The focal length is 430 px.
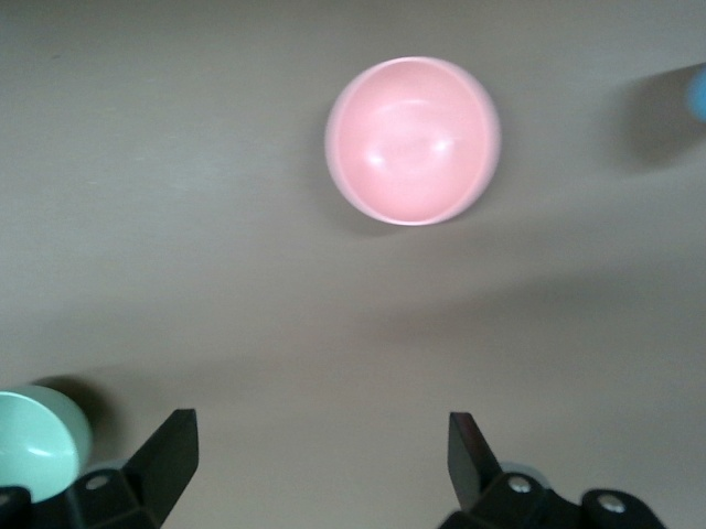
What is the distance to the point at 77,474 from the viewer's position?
444 mm

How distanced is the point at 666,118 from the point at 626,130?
0.036m

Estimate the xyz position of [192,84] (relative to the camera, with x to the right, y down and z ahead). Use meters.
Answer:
(-0.157, -0.176, 0.409)

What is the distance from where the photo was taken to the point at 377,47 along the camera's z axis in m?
0.392

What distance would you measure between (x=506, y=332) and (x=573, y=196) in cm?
14.6

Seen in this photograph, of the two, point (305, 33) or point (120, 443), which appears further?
point (120, 443)

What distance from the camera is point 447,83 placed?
0.356 meters

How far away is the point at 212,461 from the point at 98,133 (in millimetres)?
370

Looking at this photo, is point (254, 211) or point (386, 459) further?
point (386, 459)

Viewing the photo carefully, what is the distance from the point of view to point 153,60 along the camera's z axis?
0.408 m

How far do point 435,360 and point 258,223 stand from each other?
22.8cm

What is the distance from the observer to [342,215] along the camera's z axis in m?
0.421

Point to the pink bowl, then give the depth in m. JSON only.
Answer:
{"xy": [412, 140], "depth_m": 0.393}

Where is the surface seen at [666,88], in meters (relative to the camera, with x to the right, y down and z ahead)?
(0.280, -0.160, 0.381)

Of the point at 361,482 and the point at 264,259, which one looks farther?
the point at 361,482

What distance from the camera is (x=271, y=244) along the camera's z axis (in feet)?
1.414

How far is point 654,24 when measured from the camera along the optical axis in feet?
1.223

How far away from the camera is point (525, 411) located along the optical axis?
443mm
